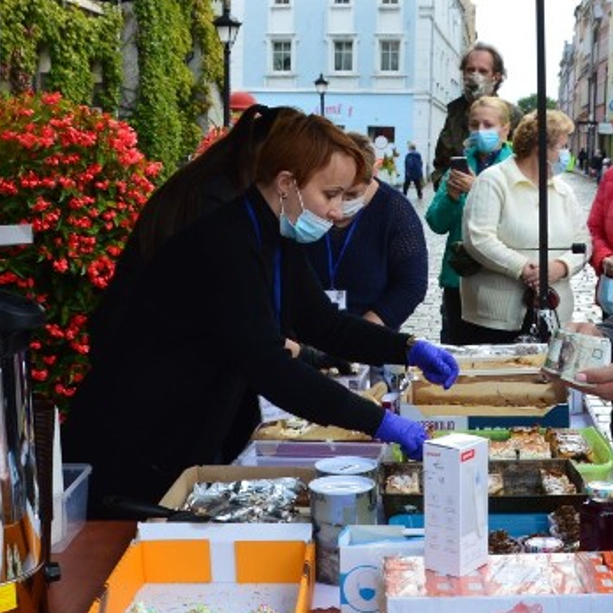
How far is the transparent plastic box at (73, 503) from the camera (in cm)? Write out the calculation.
Endpoints: (70, 464), (62, 552)
True size: about 19.6 cm
Size in pixels = sqrt((70 - 62)^2 + (552 - 464)^2) = 88 px
Focal length: about 1090 px
Depth = focal length * true size / size in pixels = 1090 * 19.6 / 88 = 242.8 cm
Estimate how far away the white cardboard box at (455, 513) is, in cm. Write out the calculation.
Endpoints: (455, 433), (455, 576)
True size: about 22.1 cm
Size in pixels = 576 - 433 = 143 px
Depth = focal length * true size / size in pixels = 1090 * 22.1 / 143 = 168.5 cm
